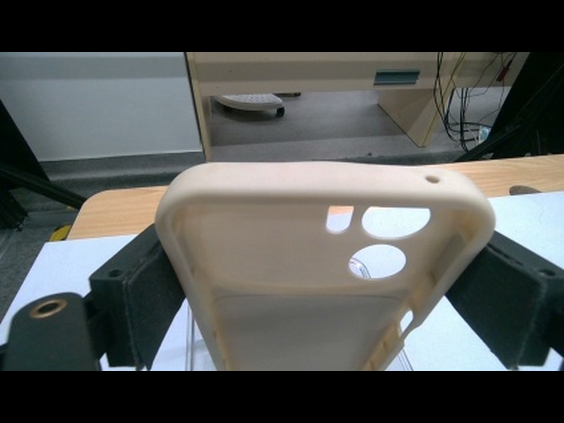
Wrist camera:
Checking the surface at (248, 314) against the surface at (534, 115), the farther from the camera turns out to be the surface at (534, 115).
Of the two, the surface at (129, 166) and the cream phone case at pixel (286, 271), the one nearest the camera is the cream phone case at pixel (286, 271).
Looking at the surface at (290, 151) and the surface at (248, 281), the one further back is the surface at (290, 151).
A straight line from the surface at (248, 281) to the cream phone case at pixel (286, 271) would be 0.5 inches long.
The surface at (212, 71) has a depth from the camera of 46.5 inches.
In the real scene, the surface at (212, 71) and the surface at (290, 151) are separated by 21.9 inches, point to point.
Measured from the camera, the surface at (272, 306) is 3.7 inches away.
